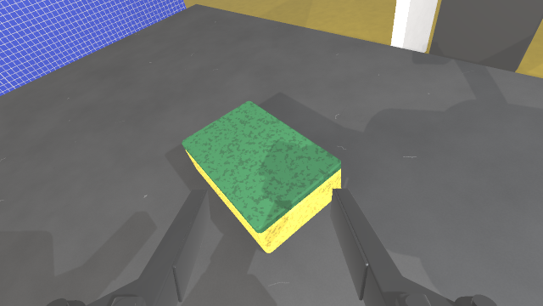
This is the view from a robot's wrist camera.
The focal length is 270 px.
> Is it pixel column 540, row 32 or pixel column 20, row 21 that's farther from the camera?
pixel column 540, row 32
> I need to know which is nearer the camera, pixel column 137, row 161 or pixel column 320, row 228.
pixel column 320, row 228
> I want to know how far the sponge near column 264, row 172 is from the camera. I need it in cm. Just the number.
16.7
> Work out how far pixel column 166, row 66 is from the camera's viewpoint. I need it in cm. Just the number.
37.0
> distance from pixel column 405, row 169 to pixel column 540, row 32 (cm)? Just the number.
211.9
